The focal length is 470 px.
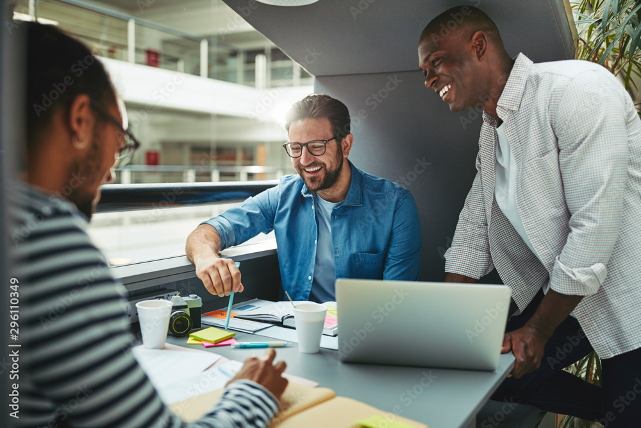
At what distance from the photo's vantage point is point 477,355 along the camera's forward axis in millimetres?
1013

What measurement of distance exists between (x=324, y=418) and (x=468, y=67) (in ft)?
3.74

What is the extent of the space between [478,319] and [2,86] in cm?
89

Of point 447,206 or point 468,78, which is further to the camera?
point 447,206

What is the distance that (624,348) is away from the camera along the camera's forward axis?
128cm

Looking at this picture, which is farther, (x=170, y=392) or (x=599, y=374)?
(x=599, y=374)

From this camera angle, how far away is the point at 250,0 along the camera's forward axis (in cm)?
172

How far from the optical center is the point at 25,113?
559 mm

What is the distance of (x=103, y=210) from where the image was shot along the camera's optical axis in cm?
144

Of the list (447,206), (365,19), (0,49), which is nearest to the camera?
(0,49)

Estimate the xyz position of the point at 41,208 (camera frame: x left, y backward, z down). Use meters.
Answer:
(0.34, -0.57, -0.01)

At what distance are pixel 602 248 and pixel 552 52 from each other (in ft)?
3.02

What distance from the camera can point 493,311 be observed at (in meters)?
0.96

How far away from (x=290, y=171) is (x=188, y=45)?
5.39m

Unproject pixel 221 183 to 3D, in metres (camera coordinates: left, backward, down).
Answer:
(0.41, -1.93, -0.12)

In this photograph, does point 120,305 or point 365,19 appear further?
point 365,19

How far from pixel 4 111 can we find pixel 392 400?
782 mm

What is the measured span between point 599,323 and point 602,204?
37 cm

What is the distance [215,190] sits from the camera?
185 cm

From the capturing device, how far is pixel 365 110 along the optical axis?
229 cm

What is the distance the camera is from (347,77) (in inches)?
90.6

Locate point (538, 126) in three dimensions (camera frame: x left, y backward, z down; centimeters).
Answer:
(-61, -131, -24)

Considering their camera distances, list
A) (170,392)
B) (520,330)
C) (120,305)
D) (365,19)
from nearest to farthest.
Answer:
1. (120,305)
2. (170,392)
3. (520,330)
4. (365,19)
